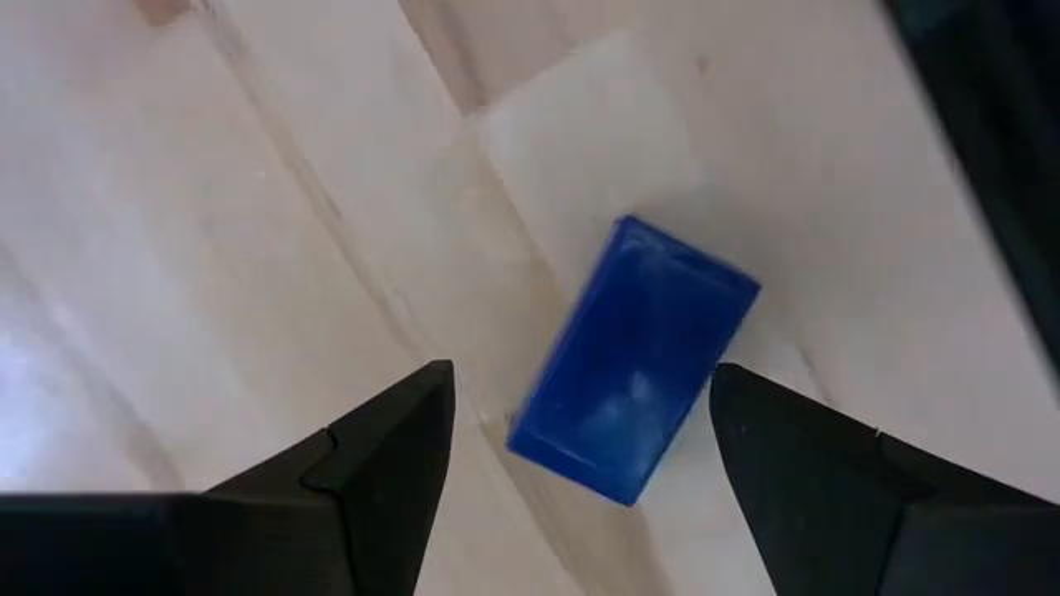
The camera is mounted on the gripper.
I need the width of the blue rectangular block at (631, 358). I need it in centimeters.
I'd put it at 3.5 centimeters.
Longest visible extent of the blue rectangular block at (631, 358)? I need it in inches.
around 2.5 inches
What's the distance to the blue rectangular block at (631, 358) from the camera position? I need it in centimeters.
12.5 centimeters or so.
